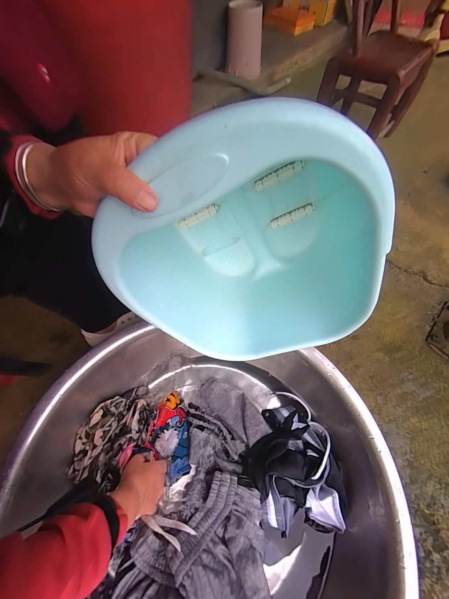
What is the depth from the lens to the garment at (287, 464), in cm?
46.9
